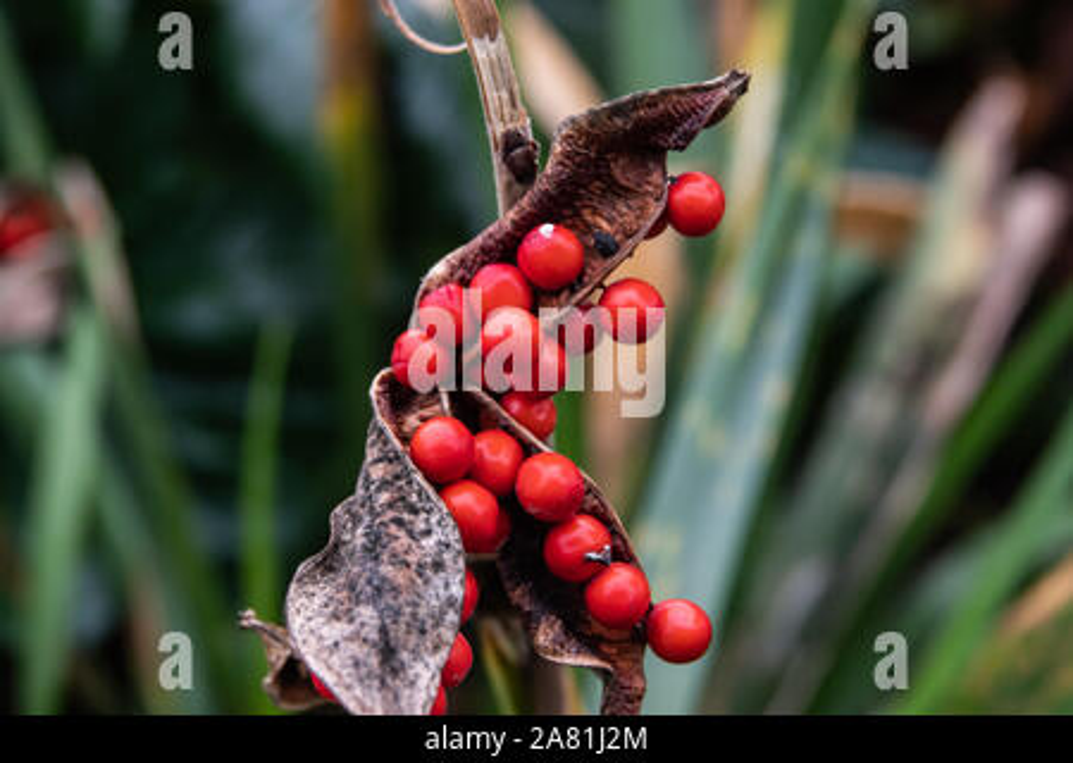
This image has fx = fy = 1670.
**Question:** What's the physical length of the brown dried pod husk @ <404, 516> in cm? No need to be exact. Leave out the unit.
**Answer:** 8

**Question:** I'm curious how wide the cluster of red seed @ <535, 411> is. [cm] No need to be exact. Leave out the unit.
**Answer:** 3

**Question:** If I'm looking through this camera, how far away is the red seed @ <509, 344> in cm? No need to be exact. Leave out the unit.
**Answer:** 19

